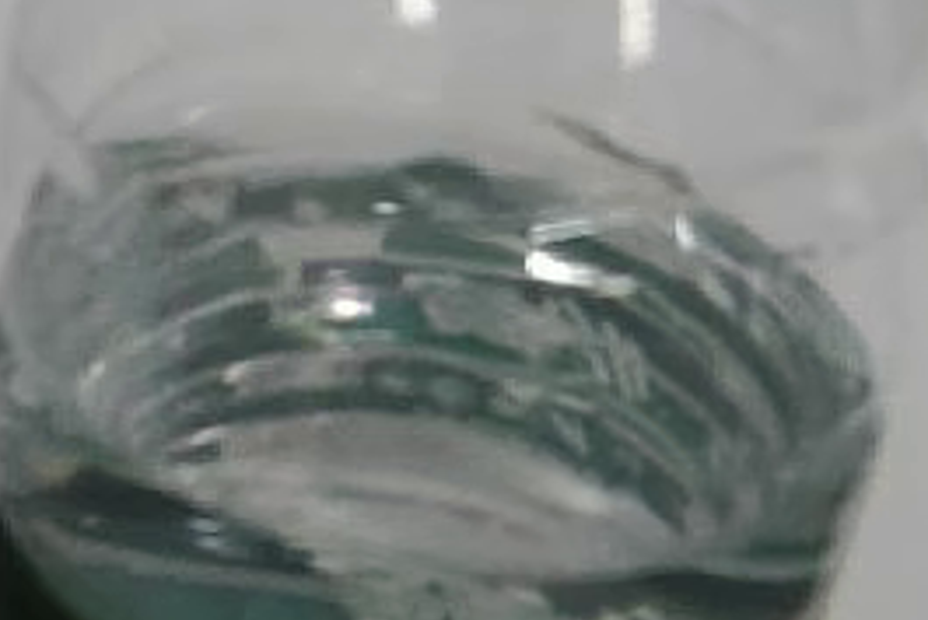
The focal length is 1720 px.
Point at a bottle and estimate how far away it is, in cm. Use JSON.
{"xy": [481, 8], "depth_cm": 42.8}
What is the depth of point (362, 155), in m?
0.342
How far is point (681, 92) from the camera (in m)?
0.399
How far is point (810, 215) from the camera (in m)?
0.349
